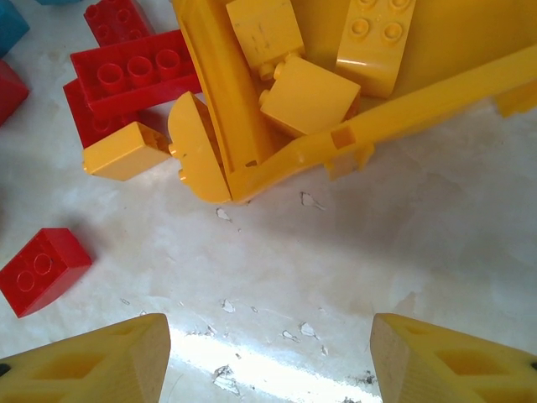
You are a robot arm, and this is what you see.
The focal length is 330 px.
Input: Which way should the yellow lego at <135, 149> slide to get farther from the centre of the photo, right or left?
Output: left
Input: Is it wrong to say the yellow brick at <377, 24> isn't to the left of the yellow lego at <135, 149>?
Output: no
Input: If the gripper moved a little to the right in this view, would it get closer to the yellow brick at <377, 24>?
Output: yes
